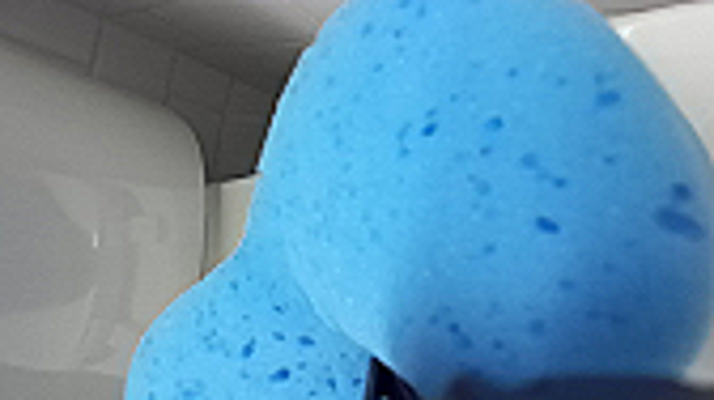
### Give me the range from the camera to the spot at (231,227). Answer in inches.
12.9 inches

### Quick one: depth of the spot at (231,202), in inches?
13.0 inches

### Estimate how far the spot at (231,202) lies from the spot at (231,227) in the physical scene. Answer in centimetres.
2.3 centimetres

